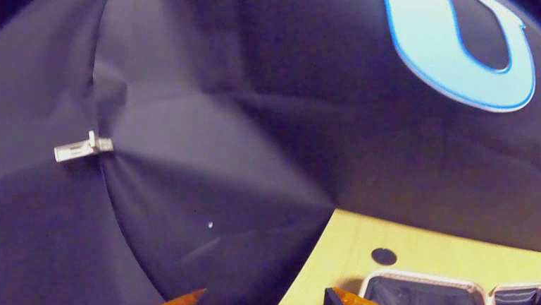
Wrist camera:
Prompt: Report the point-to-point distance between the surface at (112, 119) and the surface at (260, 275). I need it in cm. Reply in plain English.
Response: The segment joining the surface at (112, 119) and the surface at (260, 275) has a length of 46.4 centimetres.

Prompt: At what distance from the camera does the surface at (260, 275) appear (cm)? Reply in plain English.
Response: The z-distance from the camera to the surface at (260, 275) is 43.5 centimetres.

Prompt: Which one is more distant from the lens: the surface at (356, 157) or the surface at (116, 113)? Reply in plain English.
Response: Ranking the surface at (356, 157) and the surface at (116, 113) by depth, the farther comes out as the surface at (356, 157).

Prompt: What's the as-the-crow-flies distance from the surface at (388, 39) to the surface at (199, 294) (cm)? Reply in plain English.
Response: The straight-line distance between the surface at (388, 39) and the surface at (199, 294) is 38.0 centimetres.

